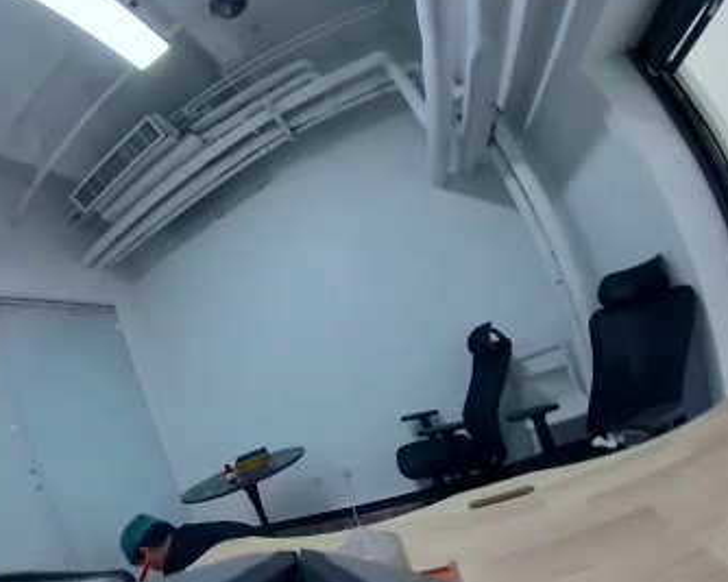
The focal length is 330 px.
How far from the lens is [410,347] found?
2.118m

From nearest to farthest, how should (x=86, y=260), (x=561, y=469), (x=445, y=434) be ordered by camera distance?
(x=561, y=469)
(x=445, y=434)
(x=86, y=260)

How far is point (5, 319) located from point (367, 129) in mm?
2783

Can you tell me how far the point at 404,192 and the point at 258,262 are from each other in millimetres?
1130

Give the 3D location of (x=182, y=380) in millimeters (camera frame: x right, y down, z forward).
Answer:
(-1476, 676, 2351)

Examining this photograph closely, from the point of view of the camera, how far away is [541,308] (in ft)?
6.667

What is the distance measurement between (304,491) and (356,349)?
3.634 ft

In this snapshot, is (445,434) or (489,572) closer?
(489,572)

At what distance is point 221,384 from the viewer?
2.287 m

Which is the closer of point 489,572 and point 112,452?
point 489,572

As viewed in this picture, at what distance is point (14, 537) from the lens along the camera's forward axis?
0.784 meters

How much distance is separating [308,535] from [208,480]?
2.909ft

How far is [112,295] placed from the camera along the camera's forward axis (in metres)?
2.308

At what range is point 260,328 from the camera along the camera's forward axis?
2.312 meters

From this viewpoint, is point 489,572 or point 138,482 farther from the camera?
point 138,482

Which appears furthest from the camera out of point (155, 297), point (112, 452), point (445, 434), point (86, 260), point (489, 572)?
point (155, 297)

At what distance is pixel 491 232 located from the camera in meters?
2.175

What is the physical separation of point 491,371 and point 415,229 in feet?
3.375

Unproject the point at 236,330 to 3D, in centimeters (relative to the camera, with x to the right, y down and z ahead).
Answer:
(-94.5, 26.6, 234.4)

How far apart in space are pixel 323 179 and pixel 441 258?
0.997m

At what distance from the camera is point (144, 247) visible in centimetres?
266.0

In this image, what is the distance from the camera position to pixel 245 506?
205.9 cm

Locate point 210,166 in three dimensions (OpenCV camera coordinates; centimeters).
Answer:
(-102.9, -92.4, 220.9)
